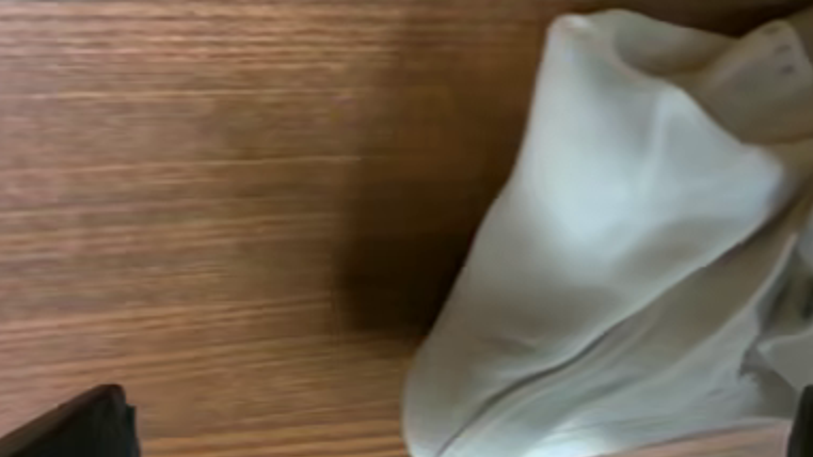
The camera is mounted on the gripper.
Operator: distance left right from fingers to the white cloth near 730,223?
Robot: right by 5.1 cm
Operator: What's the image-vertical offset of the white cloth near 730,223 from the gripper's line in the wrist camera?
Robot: up by 0.5 cm
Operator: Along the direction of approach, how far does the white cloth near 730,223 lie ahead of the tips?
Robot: about 4.5 cm
